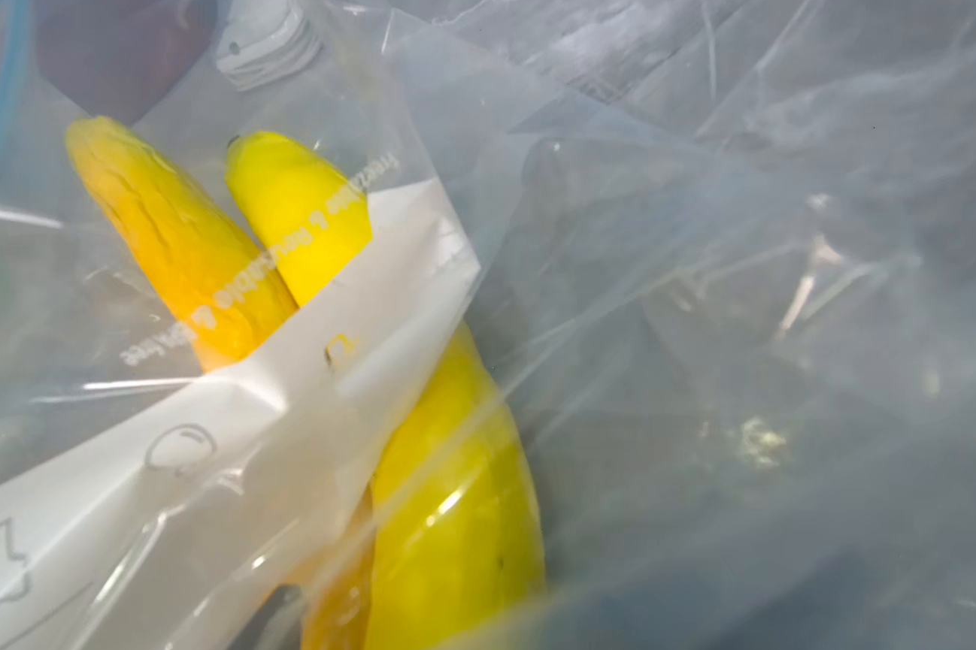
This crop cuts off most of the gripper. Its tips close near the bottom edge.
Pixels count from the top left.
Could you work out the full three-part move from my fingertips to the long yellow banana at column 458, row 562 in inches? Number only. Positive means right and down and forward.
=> [0.1, -0.4, 0.1]
